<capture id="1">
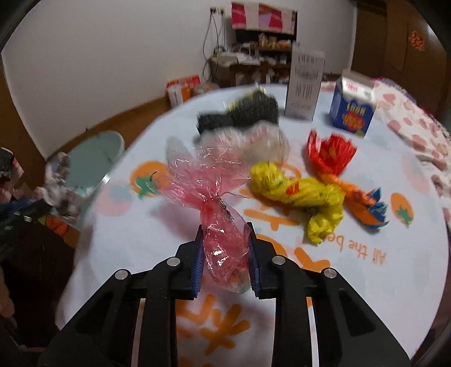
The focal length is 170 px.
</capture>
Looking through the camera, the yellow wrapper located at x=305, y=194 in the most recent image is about 5.6 inches away.
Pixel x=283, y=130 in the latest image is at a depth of 9.9 inches.
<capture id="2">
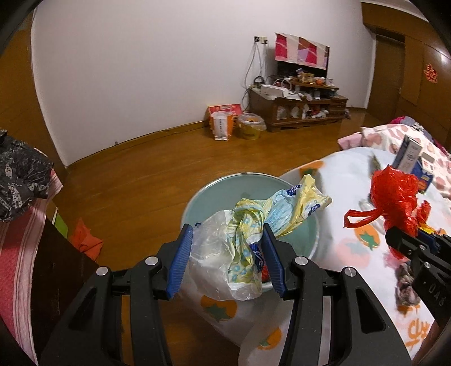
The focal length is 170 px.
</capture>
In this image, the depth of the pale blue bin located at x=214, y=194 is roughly 13.3 inches.
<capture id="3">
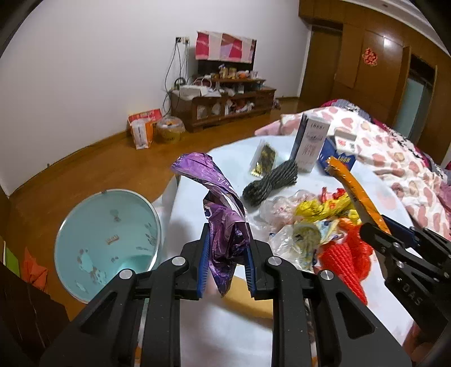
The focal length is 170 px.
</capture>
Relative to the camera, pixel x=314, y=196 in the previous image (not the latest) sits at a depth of 5.7 inches.
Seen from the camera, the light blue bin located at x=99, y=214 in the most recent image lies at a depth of 11.7 inches.
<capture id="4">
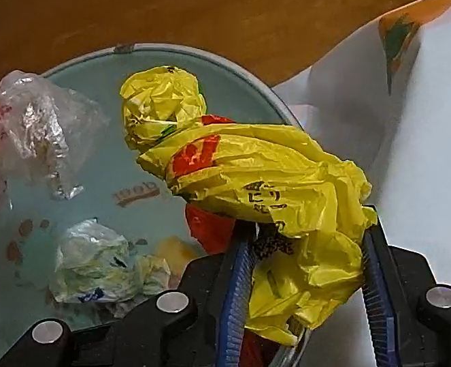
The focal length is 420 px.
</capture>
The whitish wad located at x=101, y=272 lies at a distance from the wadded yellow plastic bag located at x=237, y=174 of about 8.9 inches.
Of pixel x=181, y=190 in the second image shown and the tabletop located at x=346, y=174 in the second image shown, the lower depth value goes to the tabletop located at x=346, y=174 in the second image shown.
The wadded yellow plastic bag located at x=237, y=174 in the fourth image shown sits 4.1 inches from the camera.
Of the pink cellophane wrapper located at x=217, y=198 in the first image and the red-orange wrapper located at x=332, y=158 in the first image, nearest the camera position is the pink cellophane wrapper.
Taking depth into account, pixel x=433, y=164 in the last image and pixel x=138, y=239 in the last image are 10.1 inches apart.
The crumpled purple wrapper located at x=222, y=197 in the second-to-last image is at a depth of 5.5 inches.
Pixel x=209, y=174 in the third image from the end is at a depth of 51.5 inches.
